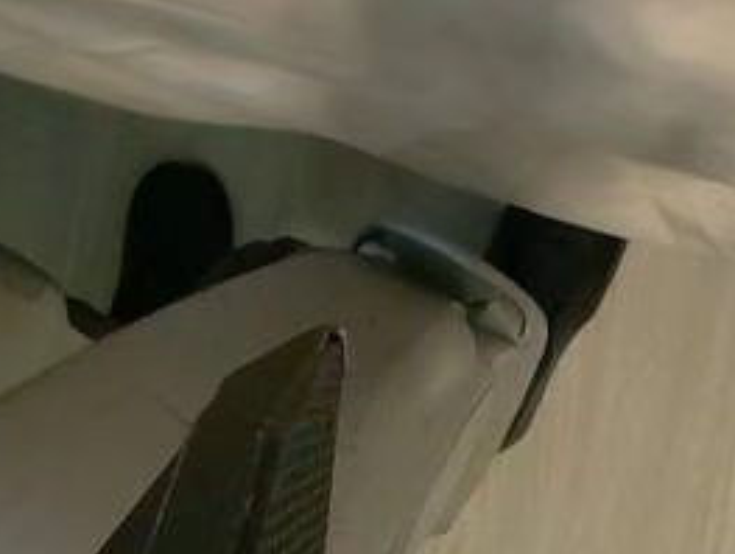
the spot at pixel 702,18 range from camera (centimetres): 16.6
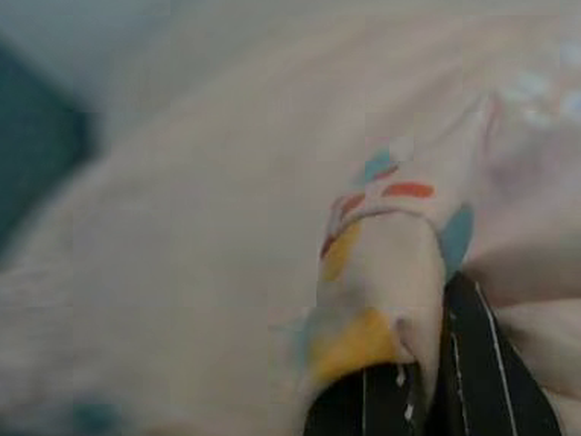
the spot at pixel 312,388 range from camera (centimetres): 7.6
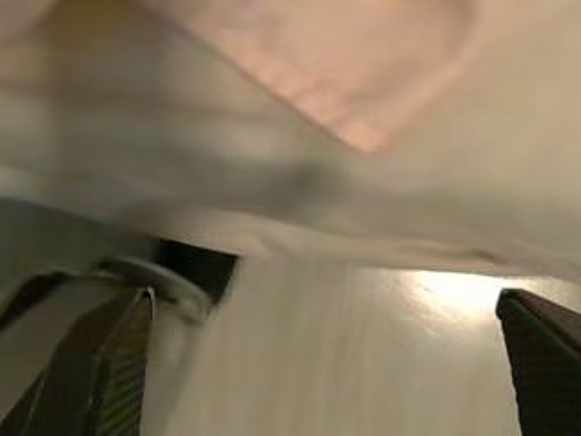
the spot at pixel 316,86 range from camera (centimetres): 17.7
